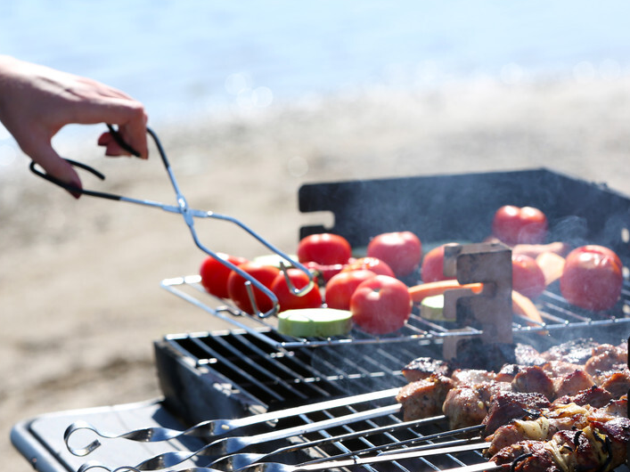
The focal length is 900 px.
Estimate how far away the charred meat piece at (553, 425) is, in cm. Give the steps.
Edge pixels: (486, 454), (625, 417)
True size ≈ 29.8 cm
Size in pixels = √((625 - 486)² + (454 - 417)²) = 144 px
Distance = focal length · true size / size in pixels = 900 · 29.8 / 144 = 186.2 cm
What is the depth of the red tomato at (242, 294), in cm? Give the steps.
Edge pixels: (229, 275), (277, 275)
True size ≈ 15.8 cm
Size in pixels = 277 - 229 = 48 px
Distance = focal length · true size / size in pixels = 900 · 15.8 / 48 = 296.2 cm
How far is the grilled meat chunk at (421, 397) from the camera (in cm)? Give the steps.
Edge pixels: (396, 401), (452, 381)
True size ≈ 13.6 cm
Size in pixels = √((452 - 396)² + (401 - 381)²) = 59 px
Distance = focal length · true size / size in pixels = 900 · 13.6 / 59 = 207.5 cm
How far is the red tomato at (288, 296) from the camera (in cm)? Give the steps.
Edge pixels: (271, 289), (319, 289)
True size ≈ 15.6 cm
Size in pixels = 319 - 271 = 48 px
Distance = focal length · true size / size in pixels = 900 · 15.6 / 48 = 292.5 cm
